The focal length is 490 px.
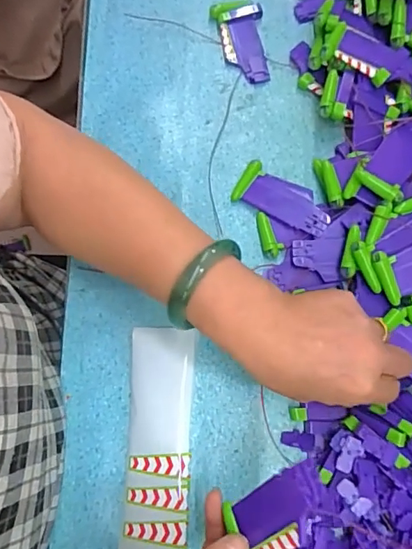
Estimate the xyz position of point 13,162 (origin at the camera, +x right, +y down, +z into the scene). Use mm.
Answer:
(-123, -72, 318)

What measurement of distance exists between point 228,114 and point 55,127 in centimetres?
18.0

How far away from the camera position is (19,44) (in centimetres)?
68.1

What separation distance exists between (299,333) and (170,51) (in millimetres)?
329

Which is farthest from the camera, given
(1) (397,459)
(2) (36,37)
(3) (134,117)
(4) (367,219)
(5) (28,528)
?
(2) (36,37)

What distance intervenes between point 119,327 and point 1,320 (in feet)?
0.517

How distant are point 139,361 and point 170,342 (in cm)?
3.0

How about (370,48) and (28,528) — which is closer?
(28,528)

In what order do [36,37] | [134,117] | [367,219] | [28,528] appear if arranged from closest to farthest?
[28,528]
[367,219]
[134,117]
[36,37]

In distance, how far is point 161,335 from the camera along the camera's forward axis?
41.1cm

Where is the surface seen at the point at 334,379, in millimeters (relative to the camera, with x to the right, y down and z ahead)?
(83, 68, 314)

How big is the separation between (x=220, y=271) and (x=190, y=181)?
154 mm

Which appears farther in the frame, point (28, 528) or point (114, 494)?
point (114, 494)

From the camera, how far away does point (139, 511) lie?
373 millimetres

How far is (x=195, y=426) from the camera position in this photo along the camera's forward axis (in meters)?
0.395

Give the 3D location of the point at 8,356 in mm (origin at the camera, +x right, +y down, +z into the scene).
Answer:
(-107, 44, 265)

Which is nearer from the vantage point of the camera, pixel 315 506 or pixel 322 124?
pixel 315 506

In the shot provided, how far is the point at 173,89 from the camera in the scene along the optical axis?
1.580 feet

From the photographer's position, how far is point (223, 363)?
41.0 cm

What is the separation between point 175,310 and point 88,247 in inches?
3.40

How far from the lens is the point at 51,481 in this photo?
33.2 cm

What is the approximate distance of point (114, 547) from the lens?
0.373 meters

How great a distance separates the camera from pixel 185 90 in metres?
0.483
